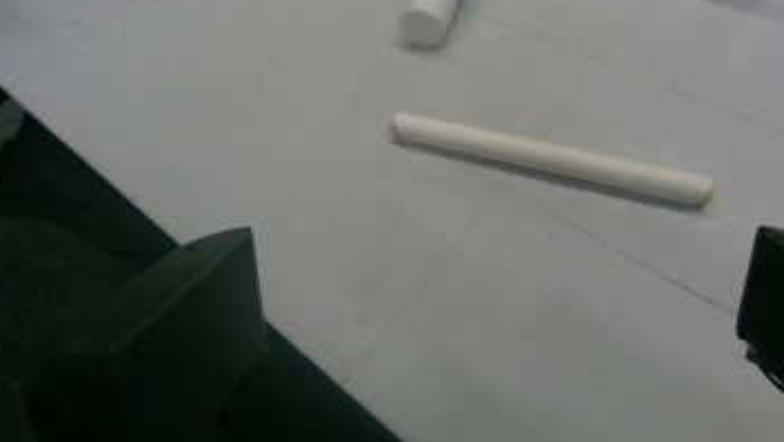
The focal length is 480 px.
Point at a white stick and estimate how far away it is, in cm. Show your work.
Location: (662, 183)
Endpoints: (394, 123), (709, 193)
Size in the image = √((709 - 394)² + (193 - 123)²) = 323 px
Real size ≈ 14.4 cm
Distance = focal length × real size / size in the image = 480 × 14.4 / 323 = 21.4 cm
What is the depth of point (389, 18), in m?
0.292
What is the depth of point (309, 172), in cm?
24.3
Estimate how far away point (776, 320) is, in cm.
8.4
